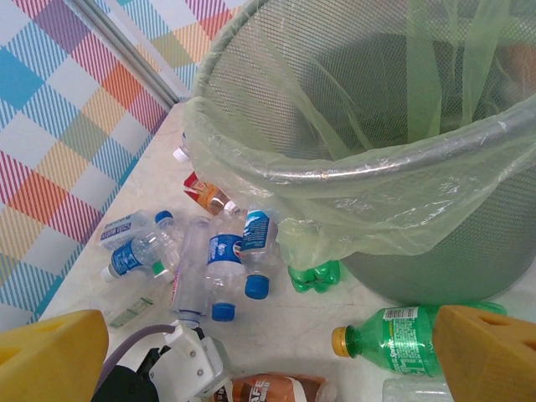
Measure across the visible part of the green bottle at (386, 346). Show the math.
True size ≈ 5.3 cm
Opposite edges: (385, 309), (387, 368)
Size in pixels = √((387 − 385)² + (368 − 309)²) = 59 px
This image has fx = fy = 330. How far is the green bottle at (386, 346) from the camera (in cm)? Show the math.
Distance = focal length × true size / size in pixels = 330 × 5.3 / 59 = 29.6 cm
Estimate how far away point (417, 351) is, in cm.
28.3
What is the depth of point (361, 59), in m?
0.349
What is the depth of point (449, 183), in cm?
13.2
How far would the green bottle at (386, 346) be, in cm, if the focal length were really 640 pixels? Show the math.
Distance = focal length × true size / size in pixels = 640 × 5.3 / 59 = 57.5 cm
